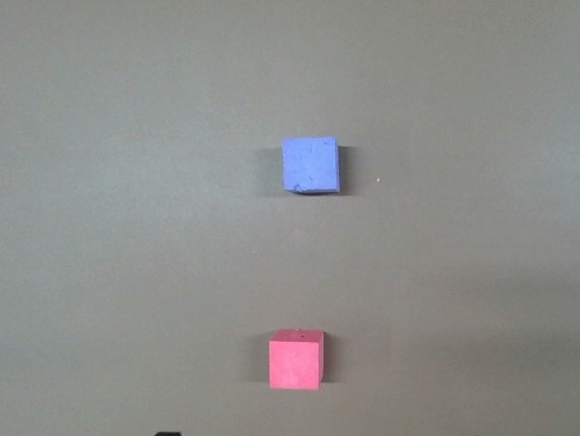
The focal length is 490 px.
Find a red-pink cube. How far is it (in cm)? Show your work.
Position in the image: (297, 350)
Edges: (269, 359), (322, 359)
Apparent size = 322 − 269 = 53 px
True size ≈ 6.4 cm
Depth = focal length × true size ÷ apparent size = 490 × 6.4 ÷ 53 = 59.2 cm
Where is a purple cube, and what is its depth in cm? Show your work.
Position in the image: (309, 158)
Edges: (283, 165), (338, 165)
Apparent size = 338 − 283 = 55 px
True size ≈ 6.2 cm
Depth = focal length × true size ÷ apparent size = 490 × 6.2 ÷ 55 = 55.2 cm
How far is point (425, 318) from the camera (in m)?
0.640
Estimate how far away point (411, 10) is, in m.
0.594
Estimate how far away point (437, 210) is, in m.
0.623
